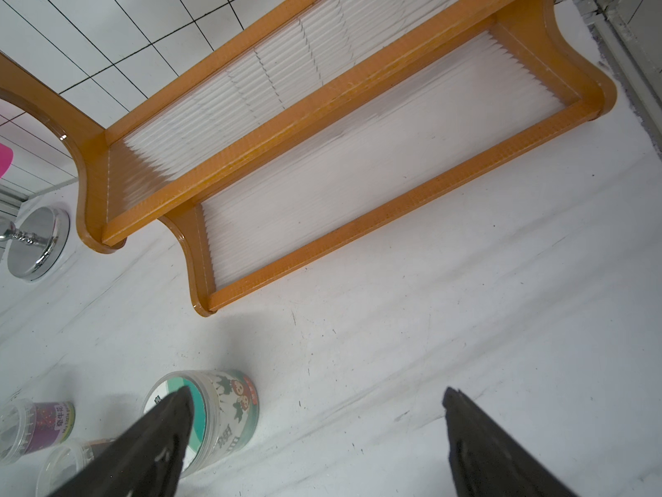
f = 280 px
Query: The spot at (472, 423) and the green-lidded jar at (230, 408): which is further from the camera?
Result: the green-lidded jar at (230, 408)
Query: The spot at (65, 473) is how far from the green-lidded jar at (230, 408)? Roughly is fine. Don't use digits.
Result: two hundred seventeen millimetres
Query: How far off is the spot at (260, 135) from whoever took this picture? Roughly is fine. Don't use digits.
Result: two hundred forty-four millimetres
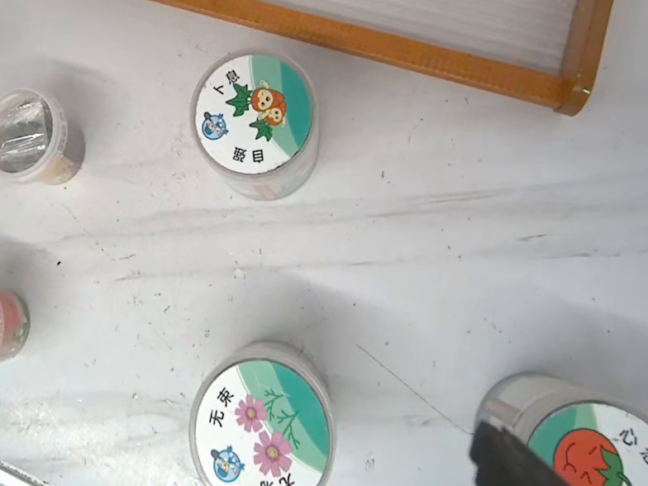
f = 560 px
Query: The spot at (298, 342) and the spot at (227, 174): which is further from the camera?
Result: the spot at (298, 342)
Query: The spot at (598, 126) is how far from the spot at (376, 459)? Roughly is fine. Don't use digits.
Result: two hundred sixty-eight millimetres
Query: How far off is the spot at (376, 459) from whoever took this picture? Roughly is fine. Don't use digits.
Result: four hundred seventeen millimetres
